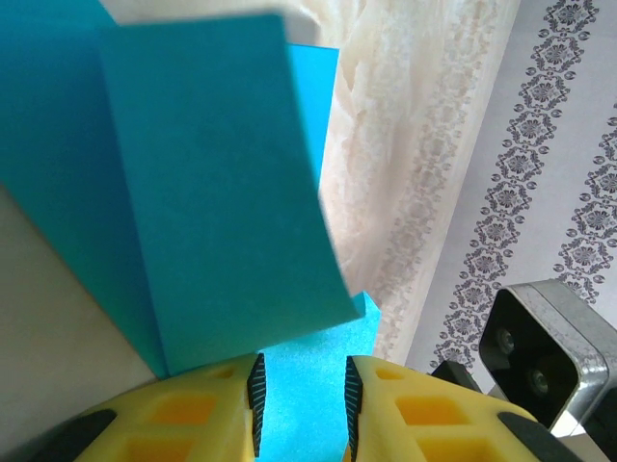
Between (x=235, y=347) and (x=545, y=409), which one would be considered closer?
(x=235, y=347)

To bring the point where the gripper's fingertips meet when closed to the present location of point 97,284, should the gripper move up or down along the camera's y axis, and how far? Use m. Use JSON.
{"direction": "up", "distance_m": 0.027}

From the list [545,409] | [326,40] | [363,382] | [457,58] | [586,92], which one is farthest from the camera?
[586,92]

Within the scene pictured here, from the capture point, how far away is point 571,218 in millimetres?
602

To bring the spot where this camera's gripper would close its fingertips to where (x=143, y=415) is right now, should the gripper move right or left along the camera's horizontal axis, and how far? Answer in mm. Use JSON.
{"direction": "left", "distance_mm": 28}

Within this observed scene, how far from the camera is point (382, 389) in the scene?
7.2 centimetres

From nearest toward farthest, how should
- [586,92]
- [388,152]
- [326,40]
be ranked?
[326,40]
[388,152]
[586,92]

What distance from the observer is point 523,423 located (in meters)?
0.06

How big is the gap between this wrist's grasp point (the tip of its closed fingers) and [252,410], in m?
0.02

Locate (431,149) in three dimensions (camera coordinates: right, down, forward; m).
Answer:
(0.093, -0.061, 0.272)

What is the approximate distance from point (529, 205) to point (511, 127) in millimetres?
135

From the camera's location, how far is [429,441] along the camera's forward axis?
59 millimetres

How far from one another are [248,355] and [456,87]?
10.76 inches

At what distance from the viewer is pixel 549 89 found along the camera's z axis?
61.0cm

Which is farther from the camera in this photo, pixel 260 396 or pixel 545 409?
pixel 545 409

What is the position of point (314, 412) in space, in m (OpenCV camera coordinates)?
(0.004, 0.063, 0.133)

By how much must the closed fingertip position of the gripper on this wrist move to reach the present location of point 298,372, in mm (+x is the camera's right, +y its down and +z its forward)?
(-2, 7, 21)

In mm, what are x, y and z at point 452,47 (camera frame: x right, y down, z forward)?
(93, -115, 232)

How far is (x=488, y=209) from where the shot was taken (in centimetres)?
65.3

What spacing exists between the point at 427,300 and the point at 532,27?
0.49m

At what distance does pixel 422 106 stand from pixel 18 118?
0.660ft

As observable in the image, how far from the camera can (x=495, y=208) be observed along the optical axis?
2.127 feet

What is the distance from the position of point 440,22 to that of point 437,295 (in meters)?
0.58

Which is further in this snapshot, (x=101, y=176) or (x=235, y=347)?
(x=235, y=347)

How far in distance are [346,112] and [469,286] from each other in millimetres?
630

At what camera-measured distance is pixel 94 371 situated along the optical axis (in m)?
0.06

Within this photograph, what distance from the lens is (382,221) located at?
0.676ft
